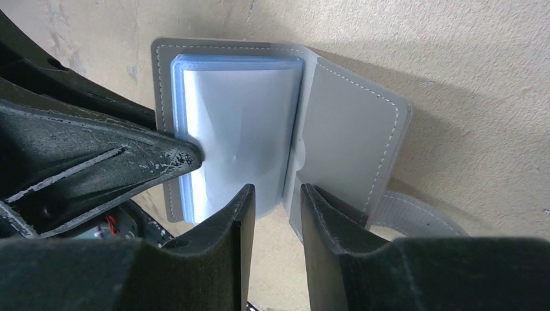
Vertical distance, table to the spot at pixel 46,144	10.6 cm
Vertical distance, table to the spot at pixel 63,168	10.4 cm
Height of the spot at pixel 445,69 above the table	0.0 cm
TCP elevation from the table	3.6 cm
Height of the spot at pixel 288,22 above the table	0.0 cm
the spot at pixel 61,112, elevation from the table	9.9 cm
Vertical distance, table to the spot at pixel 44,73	9.3 cm
